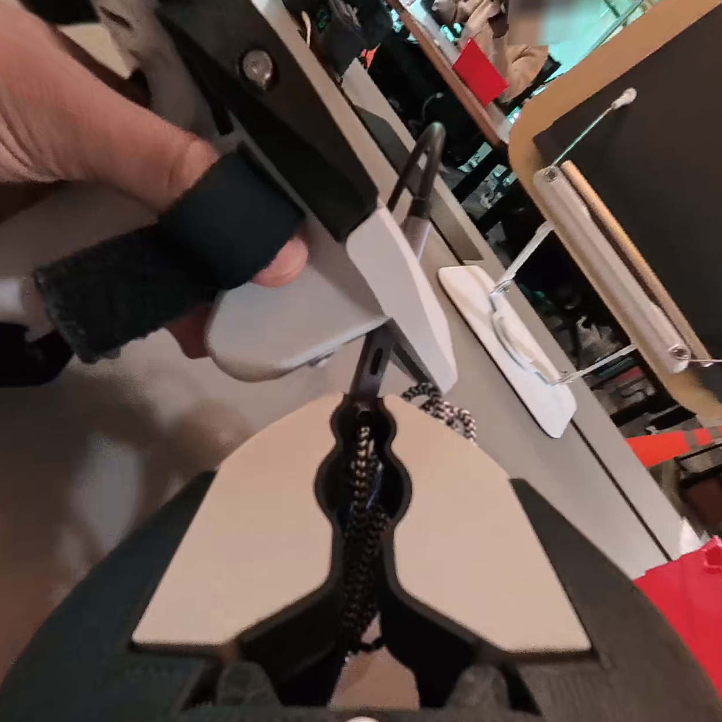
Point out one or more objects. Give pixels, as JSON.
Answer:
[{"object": "braided black-and-white cable", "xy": [363, 531]}]

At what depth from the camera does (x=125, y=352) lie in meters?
0.207

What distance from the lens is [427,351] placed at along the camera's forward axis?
13.6 cm

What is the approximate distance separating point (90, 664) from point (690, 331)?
18.55 inches

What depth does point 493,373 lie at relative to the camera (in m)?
0.484

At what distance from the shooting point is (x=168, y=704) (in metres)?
0.052

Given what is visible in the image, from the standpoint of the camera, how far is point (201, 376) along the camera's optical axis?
227 millimetres

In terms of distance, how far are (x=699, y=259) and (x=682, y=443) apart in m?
2.901

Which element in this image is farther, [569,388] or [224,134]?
[569,388]

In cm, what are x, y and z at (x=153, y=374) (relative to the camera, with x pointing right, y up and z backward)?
(-9.2, -0.9, -21.0)

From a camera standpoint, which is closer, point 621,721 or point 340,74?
point 621,721

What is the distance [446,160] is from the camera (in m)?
2.274

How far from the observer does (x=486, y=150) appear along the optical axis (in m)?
2.763

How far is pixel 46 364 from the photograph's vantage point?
0.483 ft

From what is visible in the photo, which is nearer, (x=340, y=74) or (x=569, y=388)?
(x=569, y=388)

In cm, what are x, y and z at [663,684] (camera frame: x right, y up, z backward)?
(3.9, -4.2, -5.5)

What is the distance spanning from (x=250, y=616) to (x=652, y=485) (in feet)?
2.434
